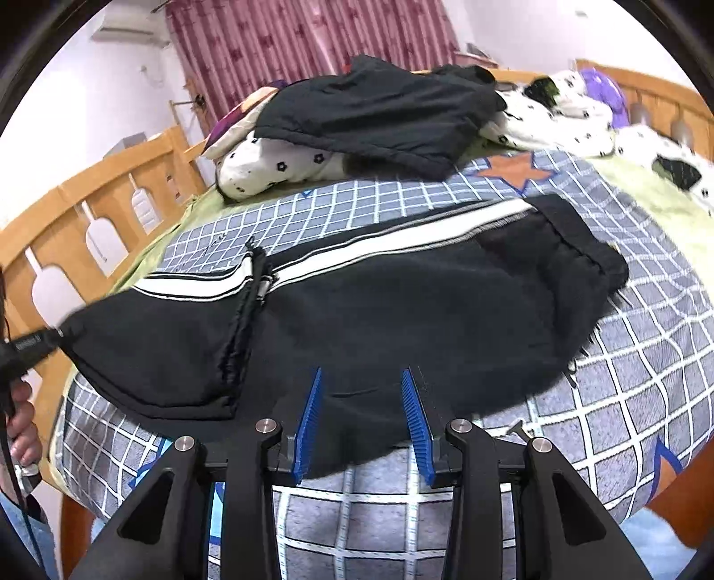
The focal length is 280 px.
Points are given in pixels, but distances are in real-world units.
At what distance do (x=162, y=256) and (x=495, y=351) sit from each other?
0.76 meters

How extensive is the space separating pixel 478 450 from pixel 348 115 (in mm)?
583

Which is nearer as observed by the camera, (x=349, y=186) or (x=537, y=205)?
(x=537, y=205)

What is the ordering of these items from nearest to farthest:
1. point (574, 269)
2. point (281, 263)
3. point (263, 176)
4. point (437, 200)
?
point (574, 269) → point (281, 263) → point (437, 200) → point (263, 176)

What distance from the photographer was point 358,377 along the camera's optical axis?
0.19 m

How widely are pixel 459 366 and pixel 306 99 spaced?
630 millimetres

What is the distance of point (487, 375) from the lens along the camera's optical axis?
0.17 metres

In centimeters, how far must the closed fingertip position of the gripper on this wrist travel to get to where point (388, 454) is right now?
7.0

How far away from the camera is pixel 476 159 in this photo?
49.5 centimetres

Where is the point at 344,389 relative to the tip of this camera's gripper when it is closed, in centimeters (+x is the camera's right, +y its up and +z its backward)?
(-1.4, -2.4, -5.9)

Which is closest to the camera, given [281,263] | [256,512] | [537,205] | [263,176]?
[256,512]

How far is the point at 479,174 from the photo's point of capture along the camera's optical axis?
17.99 inches

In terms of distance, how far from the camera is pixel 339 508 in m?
0.14

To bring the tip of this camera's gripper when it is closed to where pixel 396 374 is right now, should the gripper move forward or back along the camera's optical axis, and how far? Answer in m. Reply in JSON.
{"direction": "forward", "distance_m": 0.058}

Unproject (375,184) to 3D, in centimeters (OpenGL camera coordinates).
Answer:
(2.7, 23.5, -50.3)

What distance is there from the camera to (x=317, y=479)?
0.507 feet

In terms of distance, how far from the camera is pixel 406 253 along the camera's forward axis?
28.3 cm

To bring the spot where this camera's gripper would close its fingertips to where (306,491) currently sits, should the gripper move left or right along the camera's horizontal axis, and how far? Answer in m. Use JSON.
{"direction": "left", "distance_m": 0.038}

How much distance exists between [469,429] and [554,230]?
9.23 inches

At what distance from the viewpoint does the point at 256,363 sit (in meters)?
0.23

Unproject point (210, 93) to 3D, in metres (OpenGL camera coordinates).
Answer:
(-1.322, 1.843, -1.597)

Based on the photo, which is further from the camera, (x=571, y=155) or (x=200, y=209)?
(x=200, y=209)

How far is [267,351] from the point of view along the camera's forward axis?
23.8 cm

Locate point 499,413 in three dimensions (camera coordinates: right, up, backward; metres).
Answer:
(0.092, -0.074, -0.158)

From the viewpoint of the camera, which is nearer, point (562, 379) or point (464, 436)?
point (464, 436)

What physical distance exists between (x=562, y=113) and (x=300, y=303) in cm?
109.0
